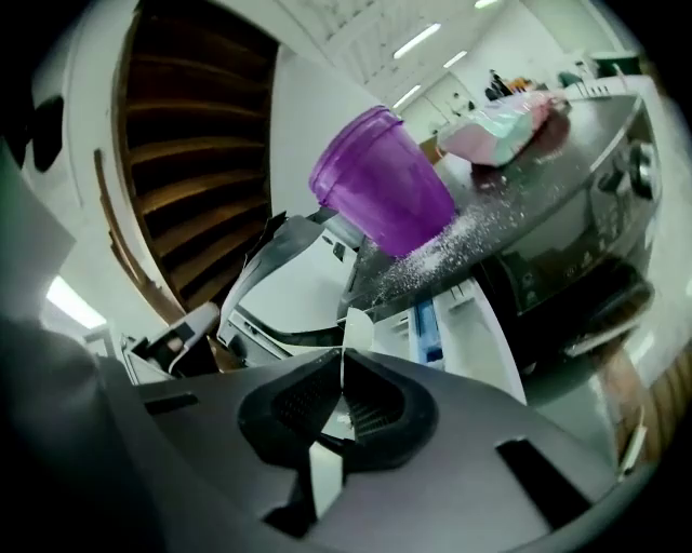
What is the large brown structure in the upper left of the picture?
It is a wooden staircase.
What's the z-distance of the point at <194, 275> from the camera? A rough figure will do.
Approx. 93 cm
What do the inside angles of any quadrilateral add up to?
360 degrees
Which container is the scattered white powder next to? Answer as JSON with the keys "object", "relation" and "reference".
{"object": "white powder", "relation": "next to", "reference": "purple bucket"}
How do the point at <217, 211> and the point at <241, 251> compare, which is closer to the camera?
The point at <217, 211>
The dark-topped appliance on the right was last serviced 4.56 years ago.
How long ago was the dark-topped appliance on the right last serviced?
4.56 years ago
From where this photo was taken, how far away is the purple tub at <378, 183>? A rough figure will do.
Approx. 17 cm
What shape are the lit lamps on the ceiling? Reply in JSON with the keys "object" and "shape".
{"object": "ceiling lamps", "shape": "long thin strips"}
